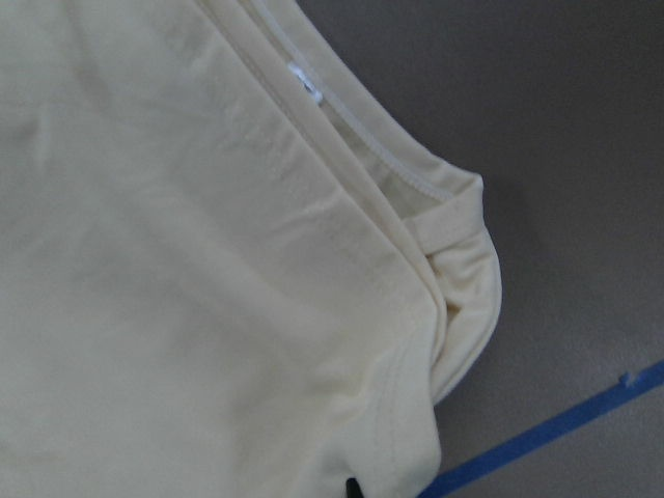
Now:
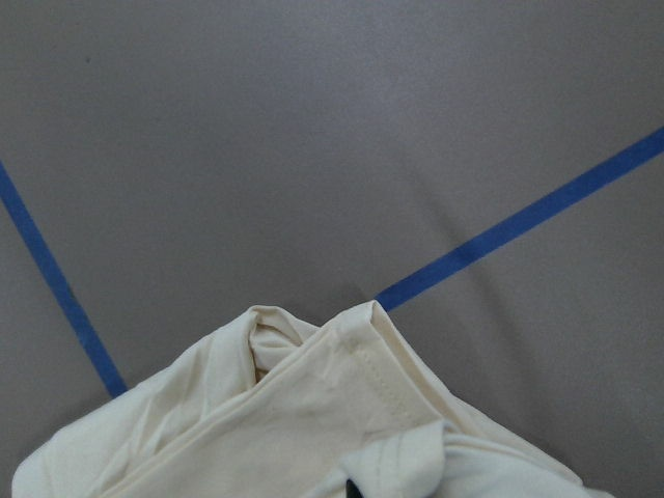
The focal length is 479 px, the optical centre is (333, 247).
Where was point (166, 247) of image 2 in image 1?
out of view
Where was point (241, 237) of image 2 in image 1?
out of view
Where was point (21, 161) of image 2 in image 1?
out of view
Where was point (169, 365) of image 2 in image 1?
out of view
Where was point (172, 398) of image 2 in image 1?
out of view
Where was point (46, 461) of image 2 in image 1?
out of view
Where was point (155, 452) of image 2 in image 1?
out of view
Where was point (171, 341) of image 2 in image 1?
out of view
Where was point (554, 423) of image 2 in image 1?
out of view
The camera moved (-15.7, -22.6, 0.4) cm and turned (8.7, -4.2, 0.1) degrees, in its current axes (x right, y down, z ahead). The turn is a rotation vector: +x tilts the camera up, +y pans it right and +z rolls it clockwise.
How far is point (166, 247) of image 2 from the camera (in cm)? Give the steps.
Match in image 1: out of view, so can't triangulate
Estimated depth ≈ 24.3 cm
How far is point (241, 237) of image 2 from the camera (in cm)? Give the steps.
Match in image 1: out of view, so can't triangulate
Estimated depth ≈ 23.9 cm
